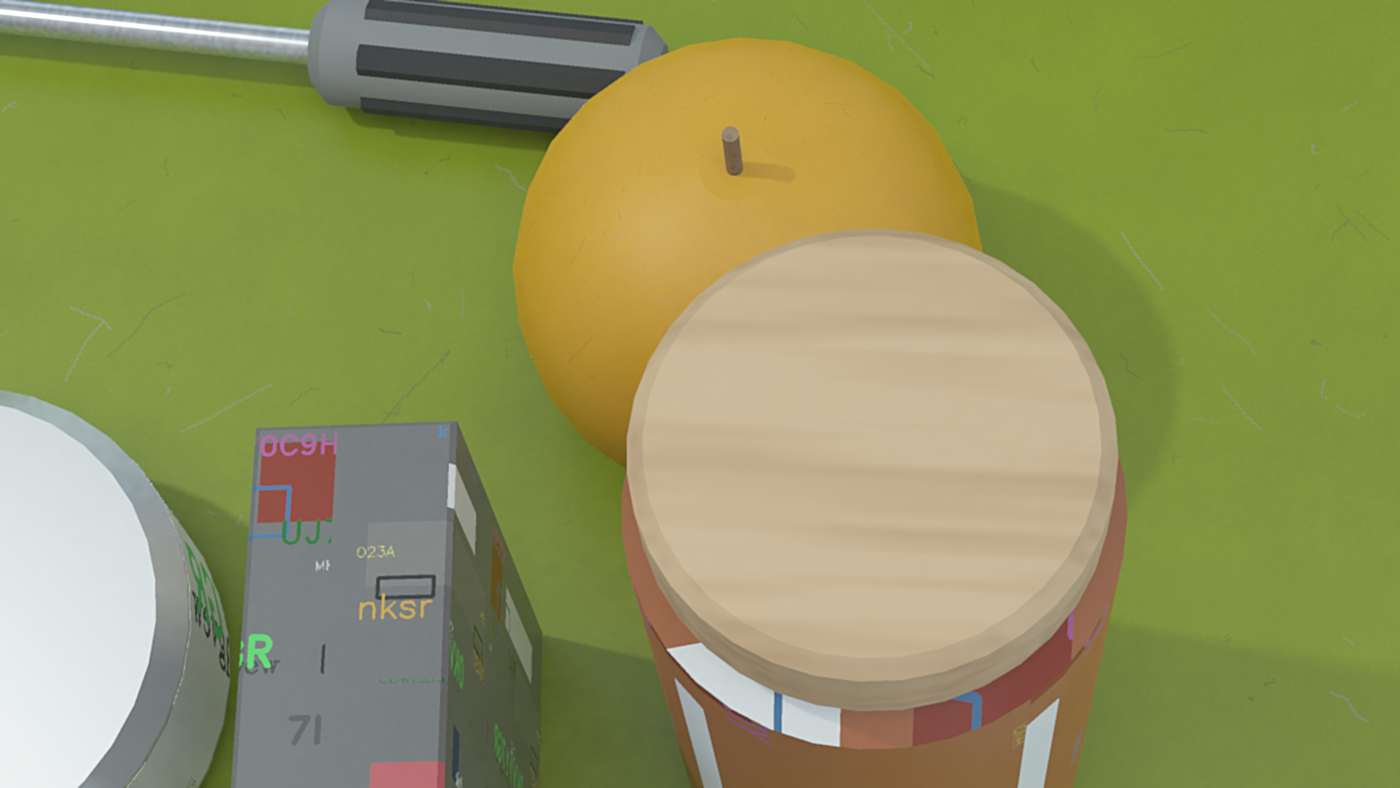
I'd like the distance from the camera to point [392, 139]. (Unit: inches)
18.3 in
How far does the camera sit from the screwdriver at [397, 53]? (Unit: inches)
17.7 in
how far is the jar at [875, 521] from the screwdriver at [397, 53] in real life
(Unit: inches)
7.5 in
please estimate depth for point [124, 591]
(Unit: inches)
15.6 in
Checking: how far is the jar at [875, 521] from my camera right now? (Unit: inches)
11.3 in
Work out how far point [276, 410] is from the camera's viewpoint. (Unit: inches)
17.5 in
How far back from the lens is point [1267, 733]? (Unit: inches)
16.1 in
